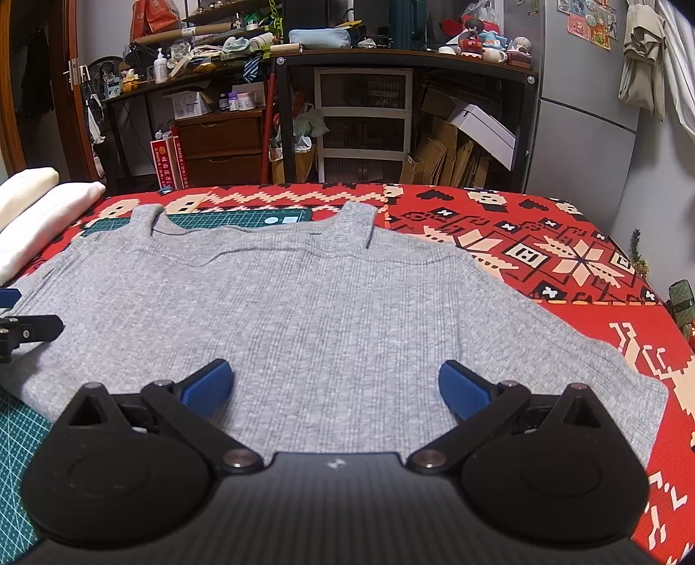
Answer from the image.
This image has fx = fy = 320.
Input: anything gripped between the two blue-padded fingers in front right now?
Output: No, nothing gripped
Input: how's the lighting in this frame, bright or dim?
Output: Bright and fairly even
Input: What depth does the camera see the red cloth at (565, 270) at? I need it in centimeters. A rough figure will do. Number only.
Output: 23
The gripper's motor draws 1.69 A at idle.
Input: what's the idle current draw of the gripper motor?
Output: The gripper motor draws 1.69 A at idle.
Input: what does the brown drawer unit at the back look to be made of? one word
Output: Wood
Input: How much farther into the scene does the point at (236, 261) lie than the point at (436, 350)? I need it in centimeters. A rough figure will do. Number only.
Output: 7
